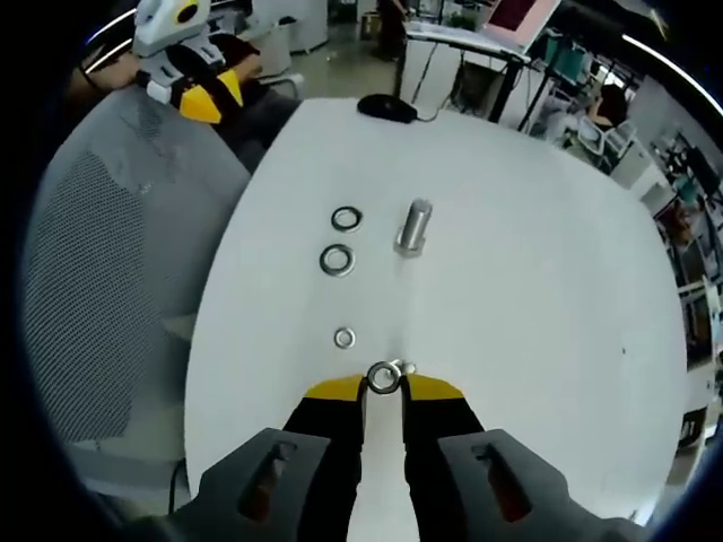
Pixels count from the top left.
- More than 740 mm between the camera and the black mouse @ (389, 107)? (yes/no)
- no
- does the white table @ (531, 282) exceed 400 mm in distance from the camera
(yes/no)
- no
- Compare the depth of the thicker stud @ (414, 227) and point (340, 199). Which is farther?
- point (340, 199)
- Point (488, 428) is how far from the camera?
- 175 mm
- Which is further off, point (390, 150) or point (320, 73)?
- point (320, 73)
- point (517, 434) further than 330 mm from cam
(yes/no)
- no
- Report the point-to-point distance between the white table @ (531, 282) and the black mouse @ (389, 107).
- 358 mm
